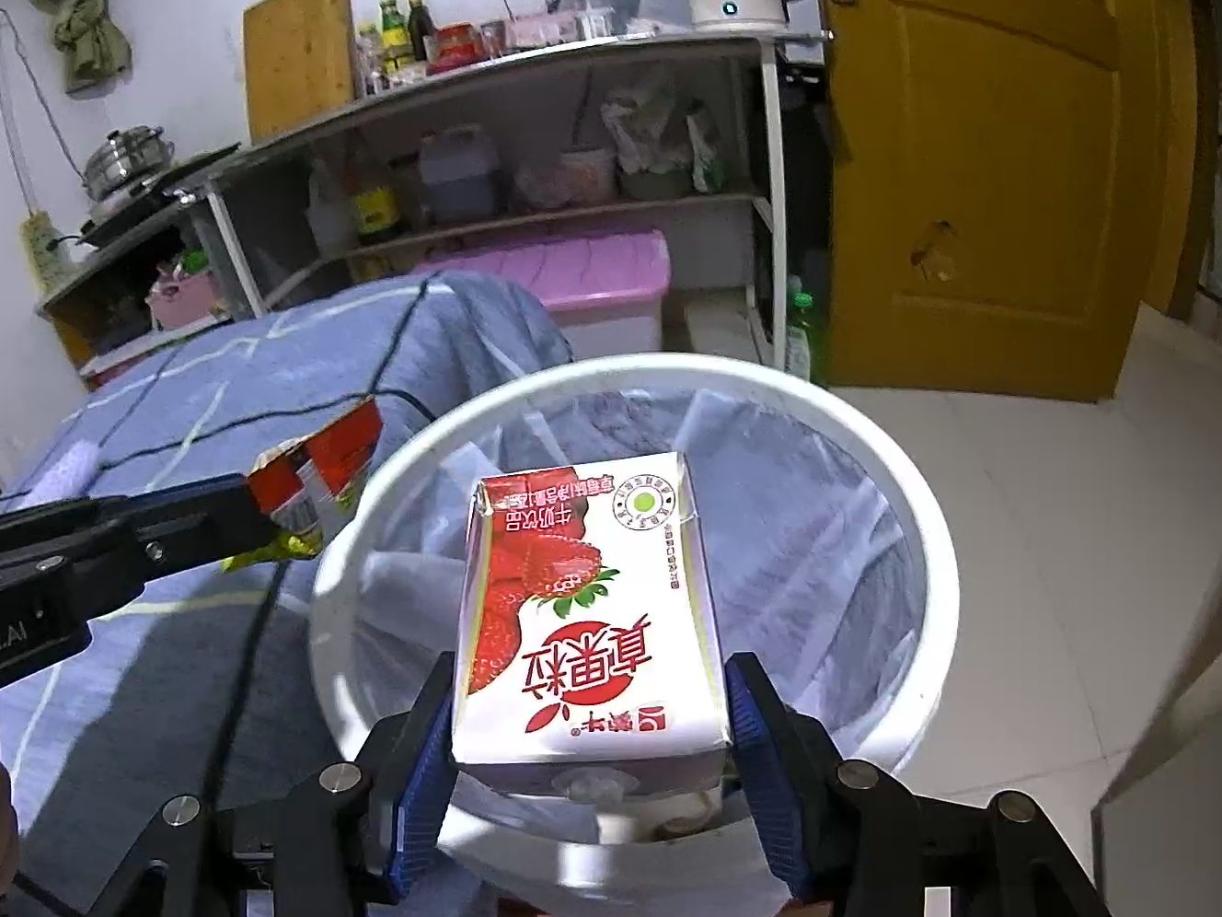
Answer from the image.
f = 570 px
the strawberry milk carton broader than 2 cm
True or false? true
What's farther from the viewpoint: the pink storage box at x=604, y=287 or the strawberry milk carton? pink storage box
